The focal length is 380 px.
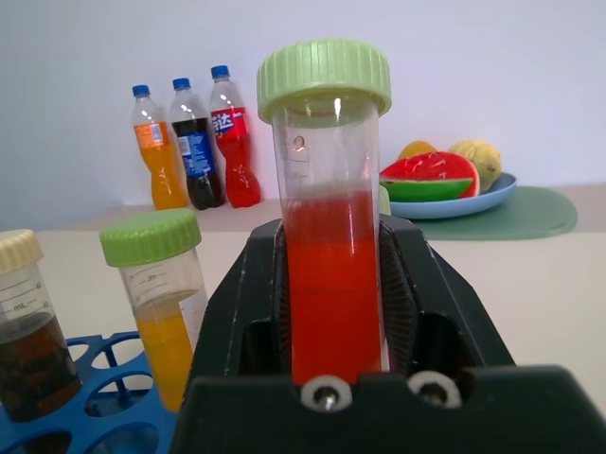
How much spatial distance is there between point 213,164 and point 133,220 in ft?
1.971

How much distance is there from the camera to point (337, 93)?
0.077 meters

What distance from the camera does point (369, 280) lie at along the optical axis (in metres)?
0.089

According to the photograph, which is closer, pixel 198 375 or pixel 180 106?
pixel 198 375

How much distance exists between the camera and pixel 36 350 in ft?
0.498

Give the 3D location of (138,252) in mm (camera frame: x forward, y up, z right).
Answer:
(127, -9, -54)

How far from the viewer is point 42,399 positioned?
0.154m

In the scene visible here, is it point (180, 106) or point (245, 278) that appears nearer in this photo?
point (245, 278)

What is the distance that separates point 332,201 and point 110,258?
88 mm

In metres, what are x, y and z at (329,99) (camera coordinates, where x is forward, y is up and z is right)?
(0.079, 0.027, 0.006)

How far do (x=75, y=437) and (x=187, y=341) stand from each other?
0.063m

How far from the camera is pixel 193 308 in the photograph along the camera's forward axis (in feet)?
0.447

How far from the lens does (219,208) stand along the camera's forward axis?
2.348ft

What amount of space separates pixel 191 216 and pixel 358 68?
0.082 metres

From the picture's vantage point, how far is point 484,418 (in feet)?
0.164

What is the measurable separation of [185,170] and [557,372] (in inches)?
28.73

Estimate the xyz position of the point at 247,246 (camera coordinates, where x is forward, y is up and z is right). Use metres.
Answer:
(0.091, -0.005, -0.012)

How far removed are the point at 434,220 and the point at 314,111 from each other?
39.0 centimetres

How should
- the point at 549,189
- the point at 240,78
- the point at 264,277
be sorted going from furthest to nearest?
the point at 240,78, the point at 549,189, the point at 264,277

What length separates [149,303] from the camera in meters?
0.135

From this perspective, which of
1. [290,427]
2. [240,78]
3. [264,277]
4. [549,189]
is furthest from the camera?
[240,78]

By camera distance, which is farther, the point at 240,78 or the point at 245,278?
the point at 240,78

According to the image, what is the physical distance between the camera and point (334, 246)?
8.6cm
